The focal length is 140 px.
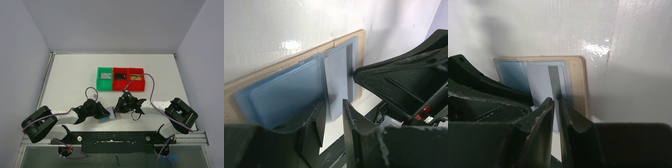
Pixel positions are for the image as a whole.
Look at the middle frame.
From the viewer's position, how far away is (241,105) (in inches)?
3.43

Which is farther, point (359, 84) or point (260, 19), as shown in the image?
point (359, 84)

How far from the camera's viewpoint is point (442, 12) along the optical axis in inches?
20.88

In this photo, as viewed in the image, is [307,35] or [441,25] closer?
[307,35]

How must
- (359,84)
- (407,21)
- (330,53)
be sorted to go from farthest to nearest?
(407,21) → (359,84) → (330,53)

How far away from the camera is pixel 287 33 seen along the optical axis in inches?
3.69

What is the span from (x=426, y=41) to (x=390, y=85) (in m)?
0.075

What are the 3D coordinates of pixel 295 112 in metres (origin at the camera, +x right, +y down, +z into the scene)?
(-0.039, 0.025, 0.128)

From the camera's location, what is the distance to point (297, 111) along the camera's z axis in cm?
13.0

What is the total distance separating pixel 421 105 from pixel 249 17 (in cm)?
16.9

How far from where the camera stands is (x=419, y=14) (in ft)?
1.123

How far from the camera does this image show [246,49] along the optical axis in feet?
0.258

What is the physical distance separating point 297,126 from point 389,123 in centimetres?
61.8

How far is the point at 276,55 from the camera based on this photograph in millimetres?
94

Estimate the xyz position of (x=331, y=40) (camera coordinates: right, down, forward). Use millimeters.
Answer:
(-6, -43, 132)

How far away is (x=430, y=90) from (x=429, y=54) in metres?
0.038

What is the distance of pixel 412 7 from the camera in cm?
28.2
